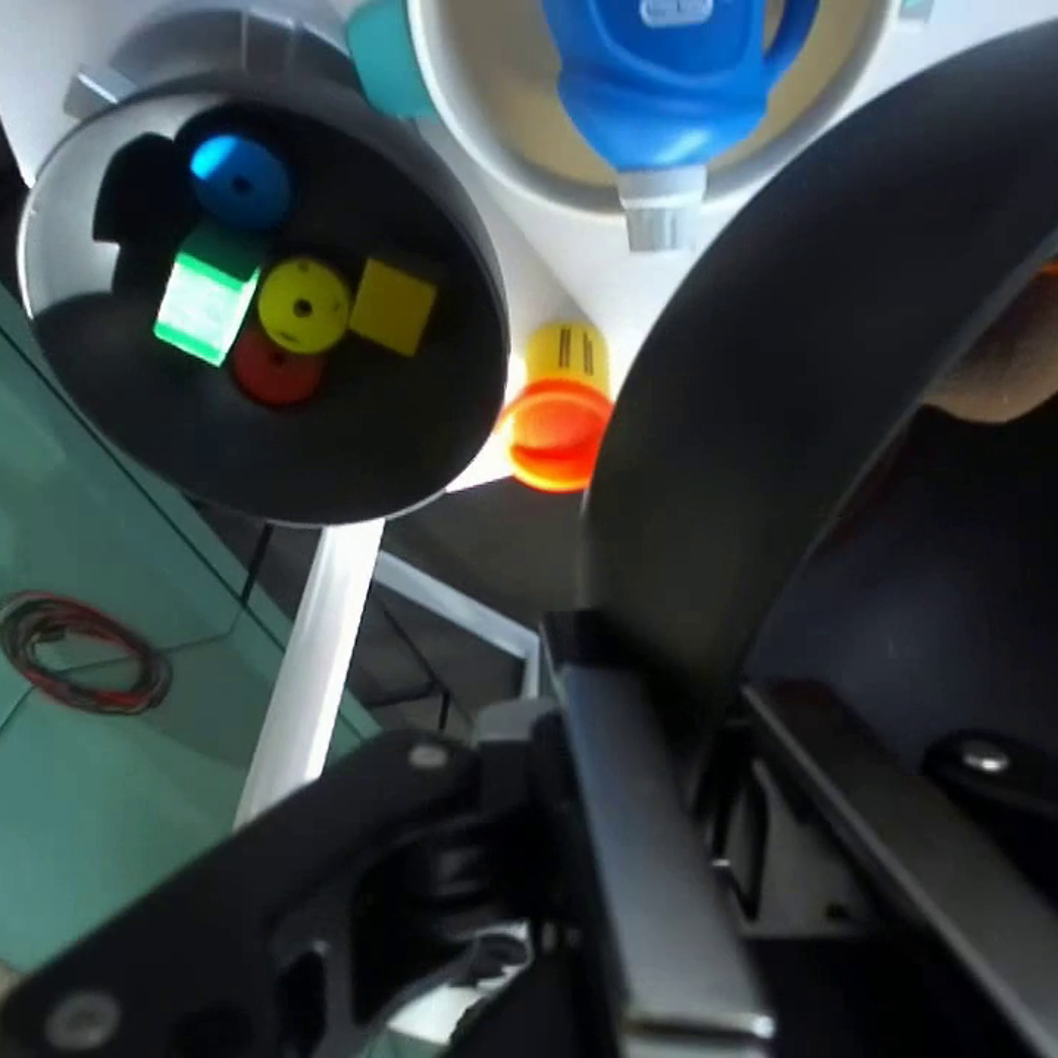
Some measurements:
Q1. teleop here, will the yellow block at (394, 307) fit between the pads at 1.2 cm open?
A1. no

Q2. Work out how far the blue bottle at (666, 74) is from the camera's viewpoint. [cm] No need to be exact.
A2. 27 cm

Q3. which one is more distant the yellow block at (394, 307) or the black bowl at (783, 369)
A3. the yellow block

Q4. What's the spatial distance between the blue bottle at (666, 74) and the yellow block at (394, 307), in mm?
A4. 160 mm

